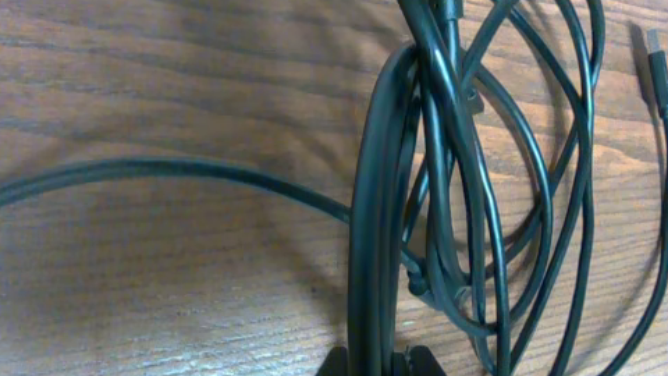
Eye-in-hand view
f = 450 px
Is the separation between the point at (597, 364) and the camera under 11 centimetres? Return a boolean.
false
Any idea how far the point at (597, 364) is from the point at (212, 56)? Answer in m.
0.207 metres
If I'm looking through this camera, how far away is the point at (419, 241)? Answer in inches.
6.7 inches
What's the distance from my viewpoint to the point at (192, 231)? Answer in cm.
15.0 centimetres
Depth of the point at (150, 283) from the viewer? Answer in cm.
14.4 centimetres
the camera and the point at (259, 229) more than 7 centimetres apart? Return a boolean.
true
